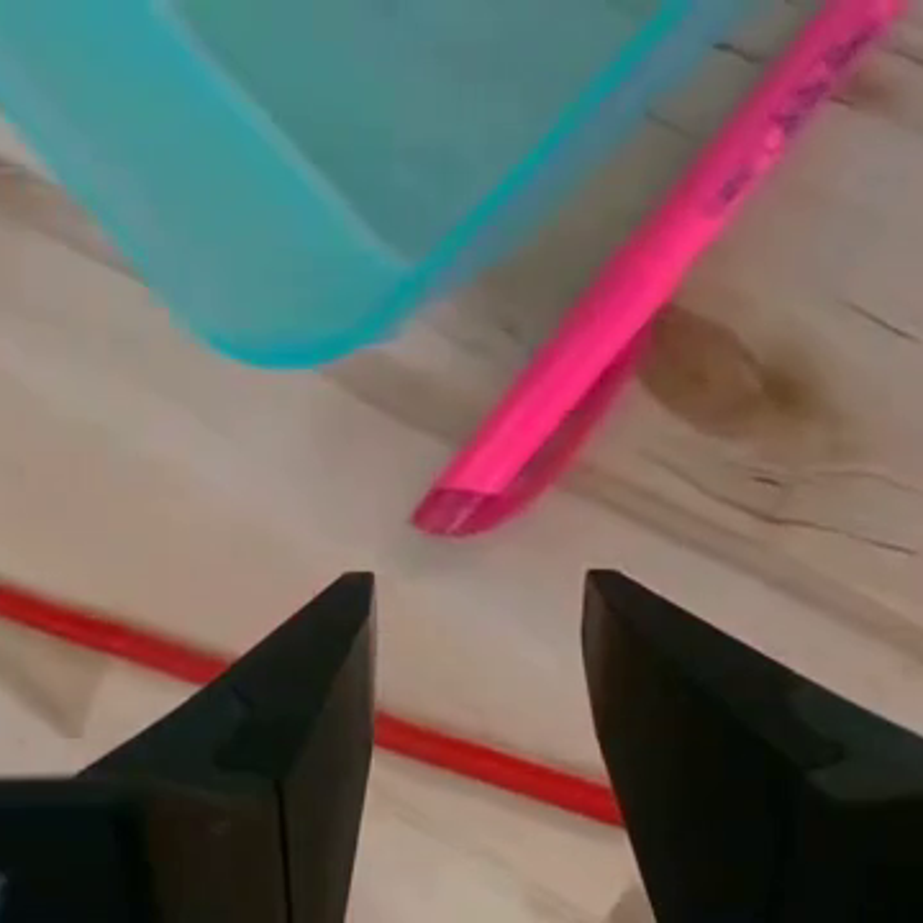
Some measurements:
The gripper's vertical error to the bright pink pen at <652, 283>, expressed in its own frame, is 1.4 inches up.
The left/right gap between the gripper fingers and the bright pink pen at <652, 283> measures 1.2 inches to the right.
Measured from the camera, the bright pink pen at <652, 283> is 5.5 inches away.
